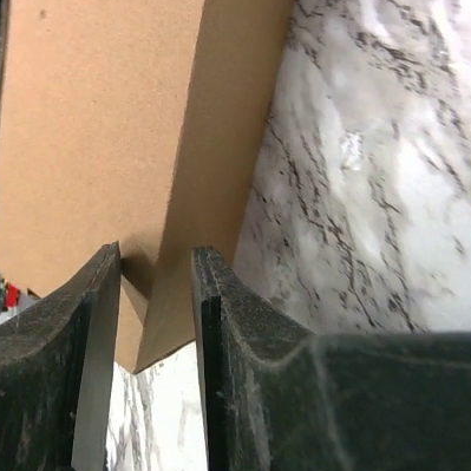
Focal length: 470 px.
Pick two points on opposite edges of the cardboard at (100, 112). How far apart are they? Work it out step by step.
Actual size ~ 10.5 cm
Opposite edges: (0, 90), (257, 148)
Size in the image = sqrt((257 - 0)**2 + (148 - 90)**2) = 263 px
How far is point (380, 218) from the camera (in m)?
0.121
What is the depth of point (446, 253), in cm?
10.4
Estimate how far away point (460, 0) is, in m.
0.104
